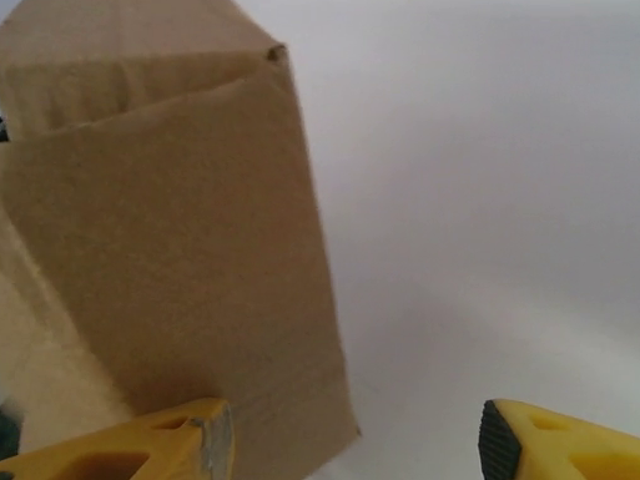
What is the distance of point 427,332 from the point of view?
0.28 metres

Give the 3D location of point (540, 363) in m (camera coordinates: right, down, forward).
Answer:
(0.108, 0.061, 0.231)

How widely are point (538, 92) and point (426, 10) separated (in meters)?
0.14

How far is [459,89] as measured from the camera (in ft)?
1.10

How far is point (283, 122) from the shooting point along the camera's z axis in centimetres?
8.1

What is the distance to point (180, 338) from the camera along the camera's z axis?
0.09m

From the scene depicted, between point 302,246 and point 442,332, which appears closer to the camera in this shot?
point 302,246

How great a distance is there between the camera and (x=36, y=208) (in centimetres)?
6.9

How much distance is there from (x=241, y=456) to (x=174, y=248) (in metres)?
0.06

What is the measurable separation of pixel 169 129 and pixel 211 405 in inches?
1.89

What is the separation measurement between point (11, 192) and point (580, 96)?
0.29 m

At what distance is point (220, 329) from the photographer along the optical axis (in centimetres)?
9.3

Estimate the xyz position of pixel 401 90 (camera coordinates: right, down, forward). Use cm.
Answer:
(6.2, -11.5, 37.0)

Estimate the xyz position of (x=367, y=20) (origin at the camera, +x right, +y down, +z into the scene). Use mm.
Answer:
(43, -197, 435)

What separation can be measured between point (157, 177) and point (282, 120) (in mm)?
22

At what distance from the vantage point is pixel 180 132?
0.242 ft

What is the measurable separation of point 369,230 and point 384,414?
0.12 meters

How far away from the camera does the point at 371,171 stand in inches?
13.98

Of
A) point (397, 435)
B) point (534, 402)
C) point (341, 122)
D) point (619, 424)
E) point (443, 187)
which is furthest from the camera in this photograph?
point (341, 122)

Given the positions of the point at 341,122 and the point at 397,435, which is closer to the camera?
the point at 397,435

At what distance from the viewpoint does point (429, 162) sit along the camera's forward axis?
0.33 meters

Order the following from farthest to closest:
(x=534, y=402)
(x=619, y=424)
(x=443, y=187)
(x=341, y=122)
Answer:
1. (x=341, y=122)
2. (x=443, y=187)
3. (x=534, y=402)
4. (x=619, y=424)

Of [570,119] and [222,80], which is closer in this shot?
[222,80]
